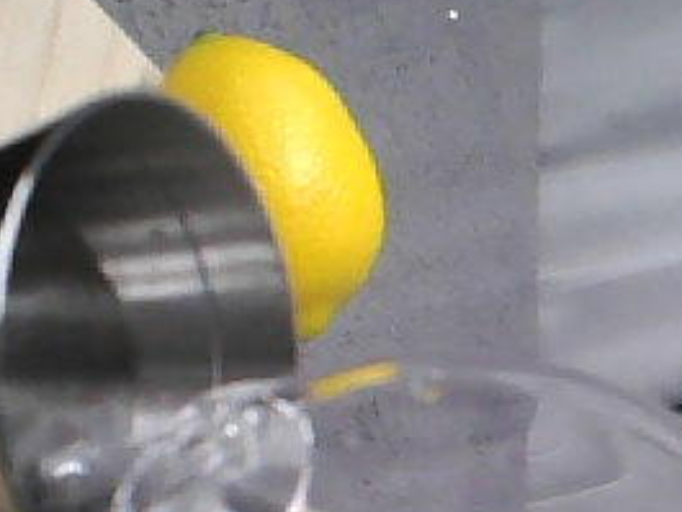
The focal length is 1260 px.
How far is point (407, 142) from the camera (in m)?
0.611
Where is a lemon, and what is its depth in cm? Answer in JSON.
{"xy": [281, 114], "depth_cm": 33.7}
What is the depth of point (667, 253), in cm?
74.5
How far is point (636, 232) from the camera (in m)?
0.766
